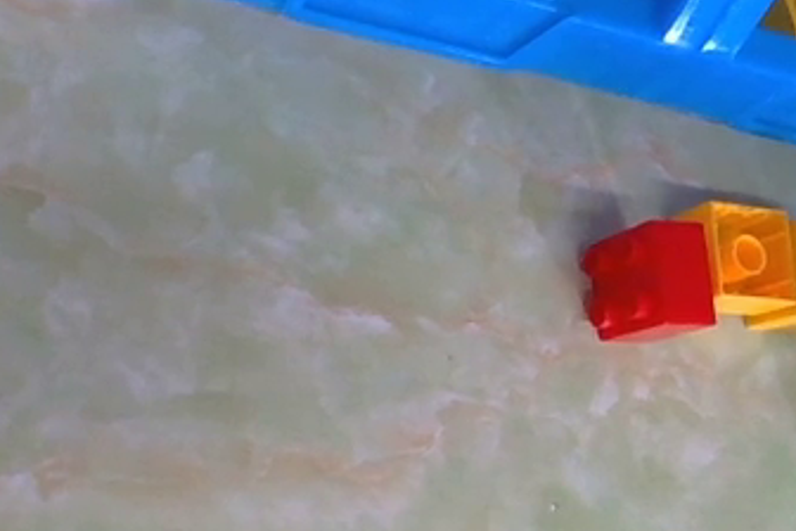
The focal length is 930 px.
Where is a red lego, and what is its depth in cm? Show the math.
Location: (650, 271)
Endpoints: (590, 287), (708, 274)
Apparent span = √((708 - 590)² + (287 - 274)²) = 119 px
Actual span ≈ 3.5 cm
Depth = focal length · actual span / apparent span = 930 · 3.5 / 119 = 27.4 cm
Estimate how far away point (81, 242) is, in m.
0.247
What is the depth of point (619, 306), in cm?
27.9
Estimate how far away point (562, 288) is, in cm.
29.5
